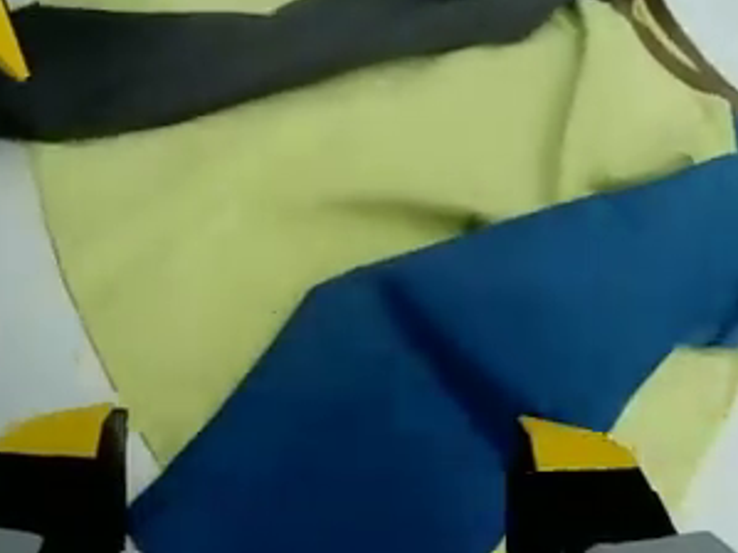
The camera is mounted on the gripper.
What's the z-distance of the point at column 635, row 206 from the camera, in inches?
~7.6 inches.
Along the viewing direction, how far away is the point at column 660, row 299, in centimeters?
~18.4 centimeters.
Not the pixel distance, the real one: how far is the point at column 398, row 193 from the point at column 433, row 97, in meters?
~0.063 meters.
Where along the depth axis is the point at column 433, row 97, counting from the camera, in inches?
~9.2 inches.
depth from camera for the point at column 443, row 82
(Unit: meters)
~0.239 meters.
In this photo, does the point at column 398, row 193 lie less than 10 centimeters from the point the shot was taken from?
No.
